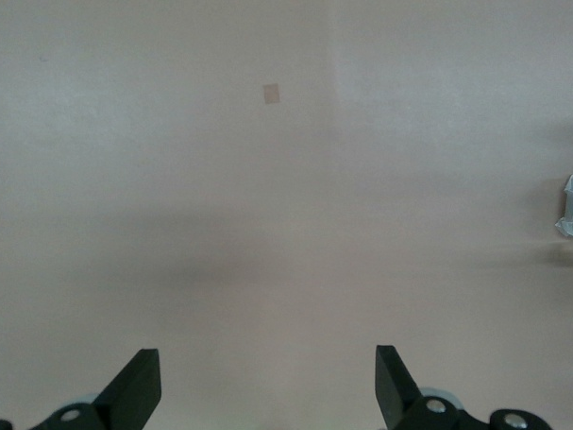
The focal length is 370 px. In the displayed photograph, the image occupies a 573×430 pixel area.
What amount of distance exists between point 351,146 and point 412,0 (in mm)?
231

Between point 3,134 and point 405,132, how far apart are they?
2.178 feet

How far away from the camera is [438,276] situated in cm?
61.5

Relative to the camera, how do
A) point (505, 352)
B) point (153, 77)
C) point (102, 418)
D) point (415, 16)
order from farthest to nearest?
point (505, 352) → point (153, 77) → point (415, 16) → point (102, 418)

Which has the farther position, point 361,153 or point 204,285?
point 204,285

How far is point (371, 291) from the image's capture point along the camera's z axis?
62.6cm

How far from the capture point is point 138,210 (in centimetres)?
62.5

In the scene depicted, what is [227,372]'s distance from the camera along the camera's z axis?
2.195 feet

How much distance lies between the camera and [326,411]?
67.2cm

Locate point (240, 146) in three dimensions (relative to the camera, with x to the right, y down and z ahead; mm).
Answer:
(-75, -110, 596)

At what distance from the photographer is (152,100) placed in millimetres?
592

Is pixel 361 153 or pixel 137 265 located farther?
pixel 137 265

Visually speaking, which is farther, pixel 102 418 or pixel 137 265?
pixel 137 265

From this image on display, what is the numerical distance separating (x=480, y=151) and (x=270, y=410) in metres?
0.586

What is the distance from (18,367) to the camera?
0.692 m

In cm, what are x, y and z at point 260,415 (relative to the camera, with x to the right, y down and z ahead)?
(-4.9, 37.5, 68.1)

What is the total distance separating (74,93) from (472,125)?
2.106 ft

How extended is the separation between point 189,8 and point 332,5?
0.220m

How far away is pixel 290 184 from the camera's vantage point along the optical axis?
1.976ft

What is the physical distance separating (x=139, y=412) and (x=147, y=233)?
53.4 centimetres

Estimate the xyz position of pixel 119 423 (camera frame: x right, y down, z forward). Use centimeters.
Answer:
(-5.4, 6.7, 11.8)

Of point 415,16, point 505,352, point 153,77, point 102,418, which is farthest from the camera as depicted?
point 505,352

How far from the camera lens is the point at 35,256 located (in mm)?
651
